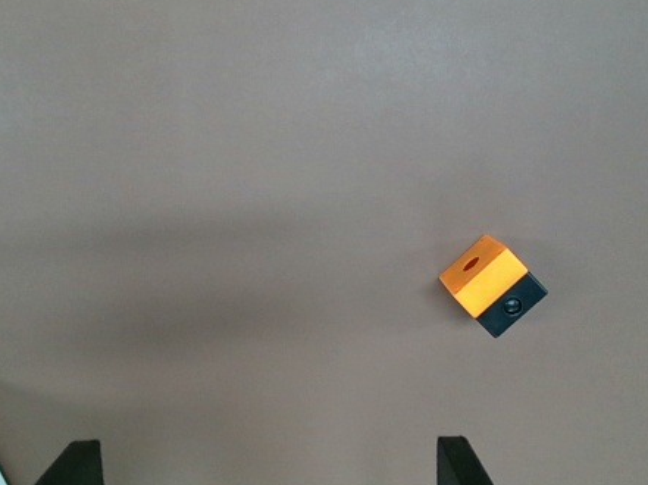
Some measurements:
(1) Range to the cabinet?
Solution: No cabinet in view, so I can't say.
(2) Is an orange cube in the frame?
Solution: yep
